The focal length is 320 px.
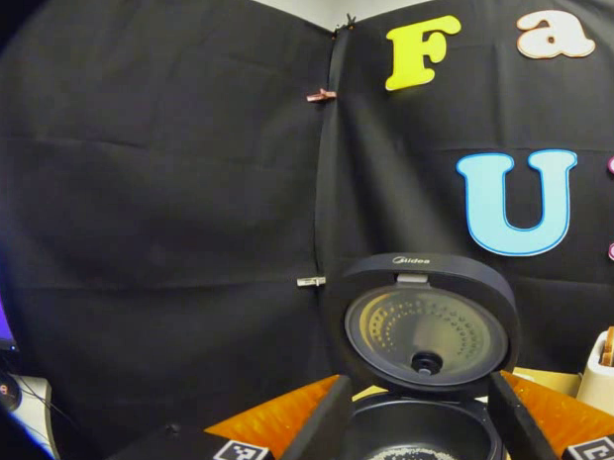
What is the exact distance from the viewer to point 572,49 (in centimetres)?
50.4

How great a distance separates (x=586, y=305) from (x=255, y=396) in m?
1.042

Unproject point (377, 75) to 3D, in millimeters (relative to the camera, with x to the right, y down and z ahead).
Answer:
(210, -633, 1002)

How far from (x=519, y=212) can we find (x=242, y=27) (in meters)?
1.152

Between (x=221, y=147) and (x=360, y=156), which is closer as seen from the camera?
(x=221, y=147)

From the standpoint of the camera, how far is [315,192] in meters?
1.131

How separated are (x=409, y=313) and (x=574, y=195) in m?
0.595

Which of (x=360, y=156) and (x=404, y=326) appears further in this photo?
(x=360, y=156)

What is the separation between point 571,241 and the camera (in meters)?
0.565

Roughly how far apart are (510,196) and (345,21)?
3.947 feet

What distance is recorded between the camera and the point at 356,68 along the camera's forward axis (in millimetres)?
1080

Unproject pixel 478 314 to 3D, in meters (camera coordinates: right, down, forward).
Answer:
(0.179, 0.106, 0.292)

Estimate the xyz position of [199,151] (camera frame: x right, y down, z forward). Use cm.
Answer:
(-33.2, -24.9, 87.6)

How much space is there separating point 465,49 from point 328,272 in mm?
974

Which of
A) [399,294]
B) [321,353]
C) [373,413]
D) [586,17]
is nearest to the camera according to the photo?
[399,294]

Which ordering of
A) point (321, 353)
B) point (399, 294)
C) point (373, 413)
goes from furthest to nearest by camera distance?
1. point (321, 353)
2. point (373, 413)
3. point (399, 294)

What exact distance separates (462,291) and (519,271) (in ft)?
1.836

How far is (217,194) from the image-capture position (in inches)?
35.99

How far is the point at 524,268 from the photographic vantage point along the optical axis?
66.3 centimetres

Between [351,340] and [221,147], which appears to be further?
[221,147]

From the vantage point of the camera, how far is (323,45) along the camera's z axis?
1.139 m

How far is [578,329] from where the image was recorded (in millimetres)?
542

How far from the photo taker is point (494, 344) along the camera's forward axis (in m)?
0.298
